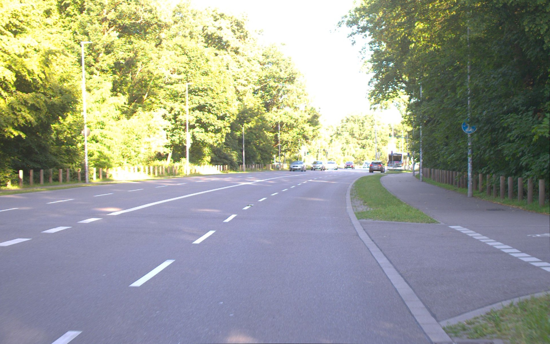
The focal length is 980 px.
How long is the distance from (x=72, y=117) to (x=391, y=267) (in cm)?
4348

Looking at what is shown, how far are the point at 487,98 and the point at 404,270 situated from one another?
23977 mm

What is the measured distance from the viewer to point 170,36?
249ft

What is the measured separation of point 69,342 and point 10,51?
35713 millimetres

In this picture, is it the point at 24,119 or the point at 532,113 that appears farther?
the point at 24,119

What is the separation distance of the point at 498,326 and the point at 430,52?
118 ft

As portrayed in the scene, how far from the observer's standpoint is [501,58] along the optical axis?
32.9 metres

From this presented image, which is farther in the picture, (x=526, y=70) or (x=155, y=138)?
(x=155, y=138)

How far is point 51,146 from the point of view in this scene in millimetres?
55834

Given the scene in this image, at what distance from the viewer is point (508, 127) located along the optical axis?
108 feet

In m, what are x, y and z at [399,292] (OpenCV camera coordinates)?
(1.48, 1.43, 11.44)

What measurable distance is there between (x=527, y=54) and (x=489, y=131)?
3156mm

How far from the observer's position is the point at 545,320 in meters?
8.90

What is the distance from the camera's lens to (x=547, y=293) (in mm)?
11042

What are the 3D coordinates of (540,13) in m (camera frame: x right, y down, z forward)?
(7.77, -4.48, 28.48)

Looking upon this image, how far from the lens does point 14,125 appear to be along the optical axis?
4213 cm

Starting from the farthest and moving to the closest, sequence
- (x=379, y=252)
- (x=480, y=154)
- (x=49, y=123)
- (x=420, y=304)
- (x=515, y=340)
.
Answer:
(x=49, y=123), (x=480, y=154), (x=379, y=252), (x=420, y=304), (x=515, y=340)

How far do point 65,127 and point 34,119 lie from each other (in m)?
12.6

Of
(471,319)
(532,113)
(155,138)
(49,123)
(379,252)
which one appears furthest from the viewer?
(155,138)

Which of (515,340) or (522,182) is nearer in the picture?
(515,340)

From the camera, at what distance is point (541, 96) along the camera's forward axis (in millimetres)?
30974

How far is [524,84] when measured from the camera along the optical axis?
3253cm

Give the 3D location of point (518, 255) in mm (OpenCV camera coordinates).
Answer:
(3798, 1338, 15227)
